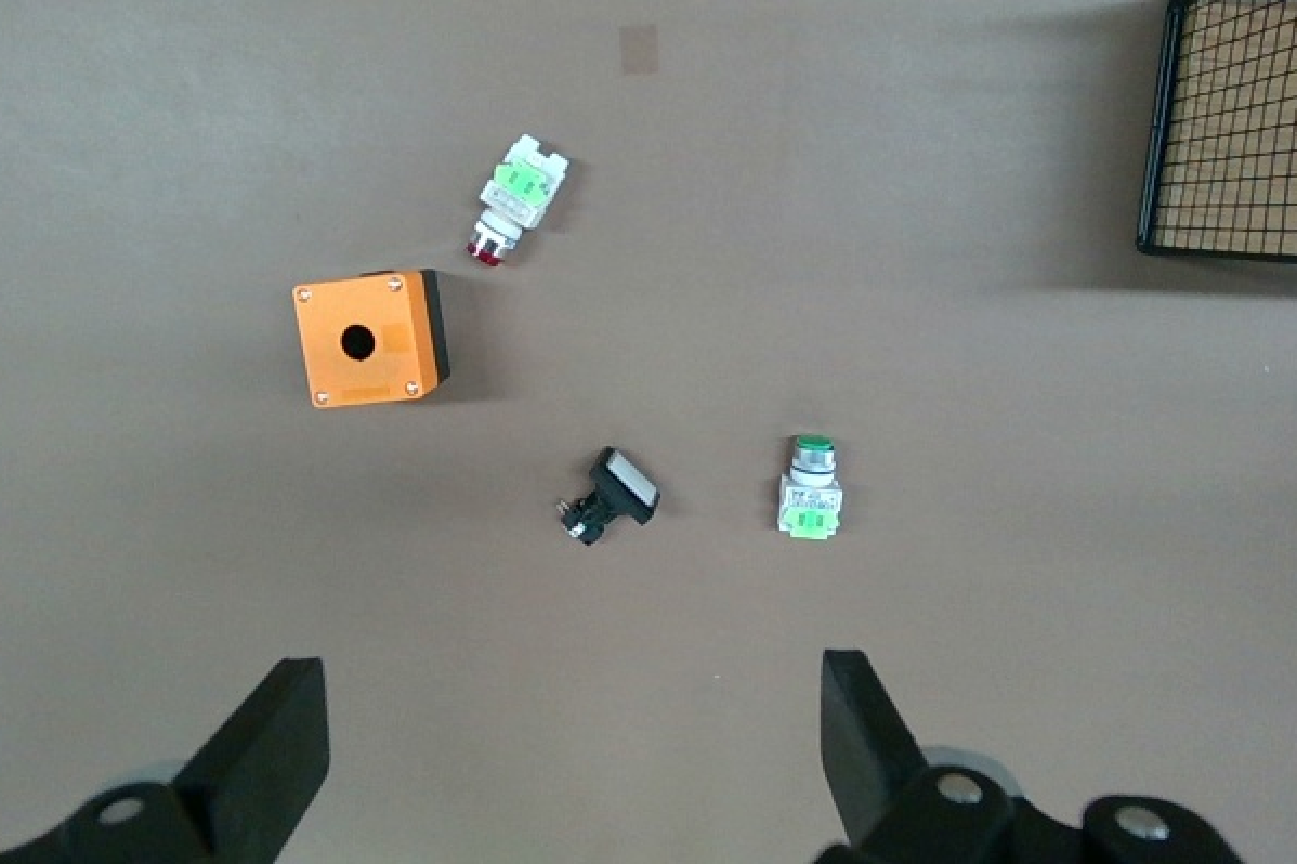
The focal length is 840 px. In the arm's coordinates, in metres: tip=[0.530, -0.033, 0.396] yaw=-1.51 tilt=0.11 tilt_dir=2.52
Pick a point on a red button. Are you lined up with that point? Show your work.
Red button: at (516, 195)
Where the gripper would land: (660, 340)
Error right in the picture: about -0.088 m
Error up in the picture: about 0.097 m
Picture right, in the arm's axes = (cos(yaw), sin(yaw)) = (cos(-1.51), sin(-1.51)) = (0.061, -0.998)
Picture up, in the arm's axes = (-sin(yaw), cos(yaw)) = (0.998, 0.061)
Move = error right * picture right + error up * picture up = -0.088 * (0.061, -0.998) + 0.097 * (0.998, 0.061) = (0.091, 0.094) m
Target = tip + move = (0.530, -0.033) + (0.091, 0.094) = (0.621, 0.061) m
Distance to move = sqrt(0.091^2 + 0.094^2) = 0.131 m
Lined up (within 0.02 m)? 0.131 >= 0.02, so no
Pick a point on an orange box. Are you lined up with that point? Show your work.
Orange box: at (369, 338)
Where the gripper would land: (660, 340)
Error right in the picture: about -0.174 m
Error up in the picture: about 0.014 m
Picture right, in the arm's axes = (cos(yaw), sin(yaw)) = (cos(-1.51), sin(-1.51)) = (0.061, -0.998)
Picture up, in the arm's axes = (-sin(yaw), cos(yaw)) = (0.998, 0.061)
Move = error right * picture right + error up * picture up = -0.174 * (0.061, -0.998) + 0.014 * (0.998, 0.061) = (0.003, 0.175) m
Target = tip + move = (0.530, -0.033) + (0.003, 0.175) = (0.533, 0.142) m
Distance to move = sqrt(0.003^2 + 0.175^2) = 0.175 m
Lined up (within 0.02 m)? 0.175 >= 0.02, so no
